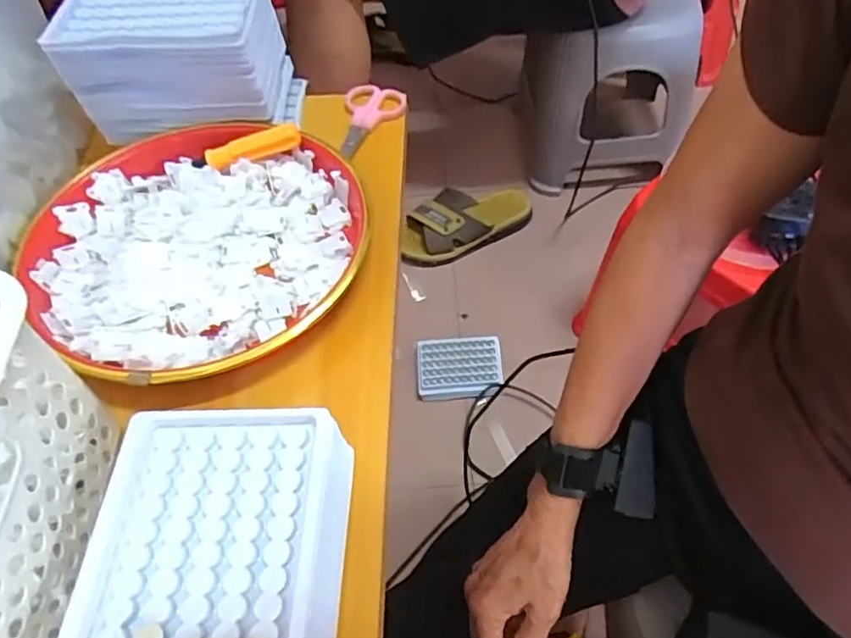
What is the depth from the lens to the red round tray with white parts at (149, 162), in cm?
39.0
